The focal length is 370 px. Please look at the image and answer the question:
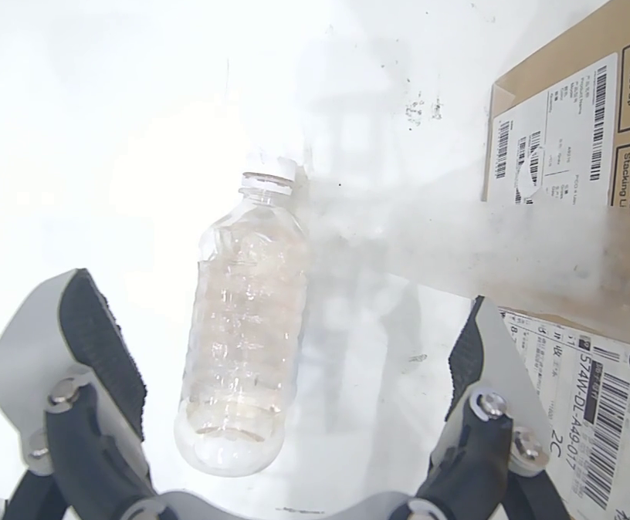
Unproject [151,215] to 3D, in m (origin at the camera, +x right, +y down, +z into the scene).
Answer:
(-0.107, -0.029, 0.236)

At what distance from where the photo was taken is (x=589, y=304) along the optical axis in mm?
157

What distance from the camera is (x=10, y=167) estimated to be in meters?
0.224

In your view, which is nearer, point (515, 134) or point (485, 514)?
point (485, 514)

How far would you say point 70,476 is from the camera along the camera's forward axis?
61 mm

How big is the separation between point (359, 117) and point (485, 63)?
8.8 cm

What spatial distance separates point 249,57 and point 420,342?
8.61 inches

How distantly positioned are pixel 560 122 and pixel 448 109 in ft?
0.262

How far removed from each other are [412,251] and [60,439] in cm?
22.3

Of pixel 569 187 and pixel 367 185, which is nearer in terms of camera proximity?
pixel 569 187

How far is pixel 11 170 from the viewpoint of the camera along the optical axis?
0.224 meters

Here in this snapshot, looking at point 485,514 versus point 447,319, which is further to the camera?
point 447,319

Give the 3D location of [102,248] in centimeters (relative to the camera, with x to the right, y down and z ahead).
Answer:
(-14.1, -0.8, 23.5)

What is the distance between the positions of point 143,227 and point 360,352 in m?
0.169

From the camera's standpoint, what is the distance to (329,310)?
25.2 centimetres

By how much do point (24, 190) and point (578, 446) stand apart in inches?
13.32

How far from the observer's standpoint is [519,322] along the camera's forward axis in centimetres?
20.6

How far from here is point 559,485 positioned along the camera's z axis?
16.7cm

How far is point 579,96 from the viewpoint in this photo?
0.167 metres

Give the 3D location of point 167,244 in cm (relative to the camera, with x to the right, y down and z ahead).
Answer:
(-9.8, -1.1, 23.8)

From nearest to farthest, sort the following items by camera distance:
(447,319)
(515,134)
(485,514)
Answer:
1. (485,514)
2. (515,134)
3. (447,319)

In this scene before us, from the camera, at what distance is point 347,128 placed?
241mm

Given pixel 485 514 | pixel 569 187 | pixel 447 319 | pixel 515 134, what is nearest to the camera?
pixel 485 514
